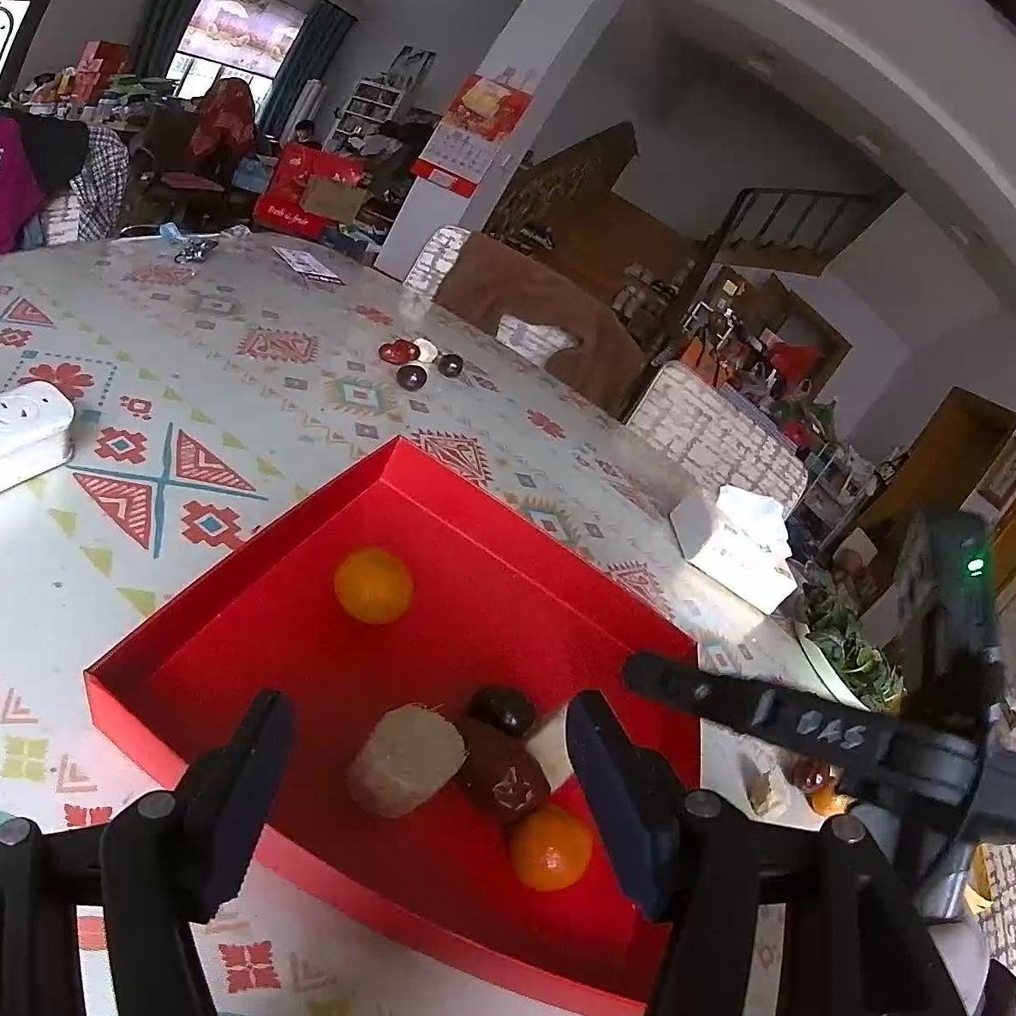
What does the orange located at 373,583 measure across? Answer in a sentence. The real width of the orange located at 373,583 is roughly 3.6 cm.
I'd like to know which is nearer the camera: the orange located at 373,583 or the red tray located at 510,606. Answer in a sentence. Measured from the camera, the closer of the orange located at 373,583 and the red tray located at 510,606 is the orange.
